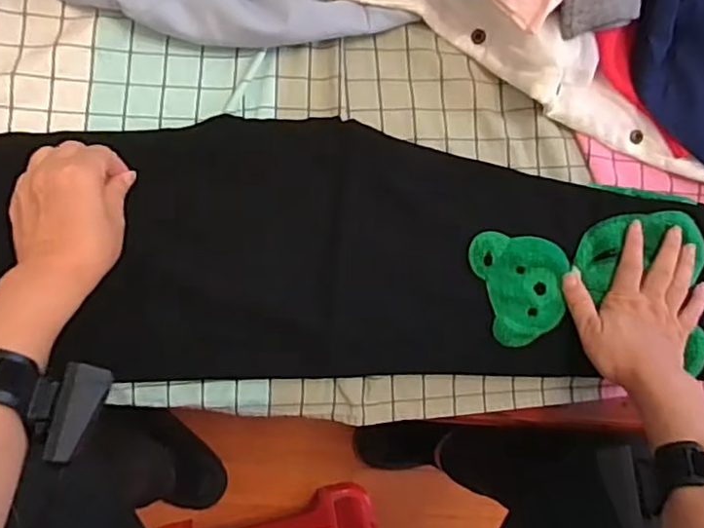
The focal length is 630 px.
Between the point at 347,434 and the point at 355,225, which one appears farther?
the point at 347,434

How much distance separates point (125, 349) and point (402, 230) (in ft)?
0.888

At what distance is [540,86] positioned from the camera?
589 mm

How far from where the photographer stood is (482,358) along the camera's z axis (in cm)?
62.2

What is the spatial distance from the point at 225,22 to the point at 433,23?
0.670 feet

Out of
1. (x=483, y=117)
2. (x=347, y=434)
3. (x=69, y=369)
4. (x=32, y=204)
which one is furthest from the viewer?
(x=347, y=434)

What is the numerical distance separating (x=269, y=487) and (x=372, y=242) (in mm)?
636

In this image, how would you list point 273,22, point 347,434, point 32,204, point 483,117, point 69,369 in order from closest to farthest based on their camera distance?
point 69,369, point 32,204, point 273,22, point 483,117, point 347,434

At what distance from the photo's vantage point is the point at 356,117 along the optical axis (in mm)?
608

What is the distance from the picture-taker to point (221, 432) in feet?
3.456

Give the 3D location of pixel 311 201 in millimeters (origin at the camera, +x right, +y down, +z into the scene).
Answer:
(-38, -57, 580)

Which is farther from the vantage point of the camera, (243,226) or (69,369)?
(243,226)

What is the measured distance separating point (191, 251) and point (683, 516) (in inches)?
17.48

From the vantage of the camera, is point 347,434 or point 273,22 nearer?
point 273,22

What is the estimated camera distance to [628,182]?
662 mm

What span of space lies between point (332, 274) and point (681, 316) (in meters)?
0.348

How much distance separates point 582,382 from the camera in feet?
2.172

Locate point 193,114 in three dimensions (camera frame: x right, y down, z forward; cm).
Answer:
(-14.7, -13.8, 58.5)

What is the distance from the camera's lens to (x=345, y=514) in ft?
3.252

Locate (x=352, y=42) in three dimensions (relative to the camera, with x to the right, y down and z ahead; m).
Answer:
(0.001, -0.213, 0.613)

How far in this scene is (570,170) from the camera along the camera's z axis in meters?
0.645

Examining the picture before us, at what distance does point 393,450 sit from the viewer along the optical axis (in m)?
1.031

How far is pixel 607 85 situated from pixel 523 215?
15.7cm
